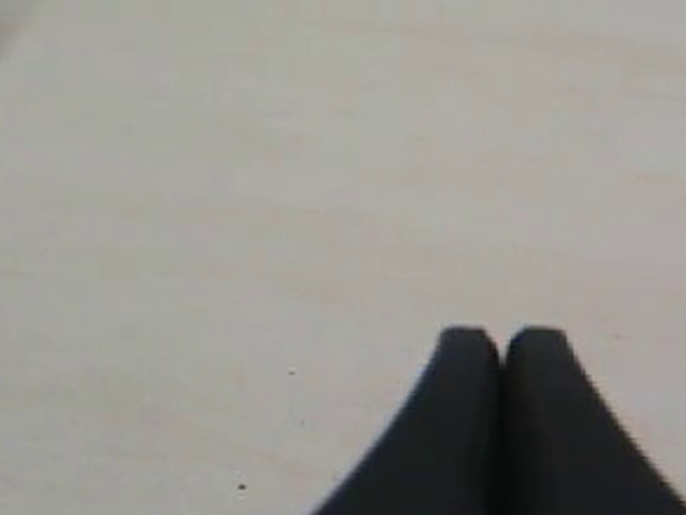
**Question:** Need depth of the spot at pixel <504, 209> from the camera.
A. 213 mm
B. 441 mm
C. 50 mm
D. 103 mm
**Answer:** B. 441 mm

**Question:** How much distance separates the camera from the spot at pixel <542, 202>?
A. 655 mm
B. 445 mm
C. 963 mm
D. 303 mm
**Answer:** B. 445 mm

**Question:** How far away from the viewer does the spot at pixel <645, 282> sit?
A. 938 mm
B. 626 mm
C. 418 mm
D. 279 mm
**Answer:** C. 418 mm

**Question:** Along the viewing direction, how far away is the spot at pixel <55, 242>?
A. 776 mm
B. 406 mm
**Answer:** B. 406 mm

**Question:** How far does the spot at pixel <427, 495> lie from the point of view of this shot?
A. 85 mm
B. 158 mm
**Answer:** A. 85 mm

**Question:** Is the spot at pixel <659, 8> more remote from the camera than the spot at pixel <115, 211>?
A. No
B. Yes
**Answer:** B. Yes

